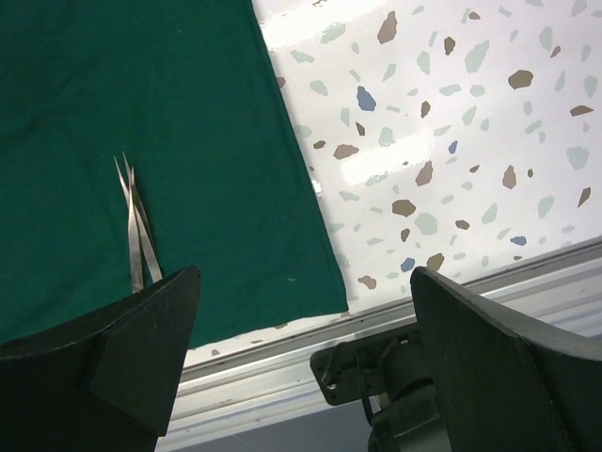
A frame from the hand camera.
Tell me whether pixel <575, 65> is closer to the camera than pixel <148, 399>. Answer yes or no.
No.
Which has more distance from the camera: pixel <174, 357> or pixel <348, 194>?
Pixel <348, 194>.
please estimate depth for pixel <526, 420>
0.072 meters.
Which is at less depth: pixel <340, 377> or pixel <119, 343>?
Pixel <119, 343>.
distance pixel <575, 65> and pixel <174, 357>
0.349 meters.
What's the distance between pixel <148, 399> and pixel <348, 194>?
0.251 meters.
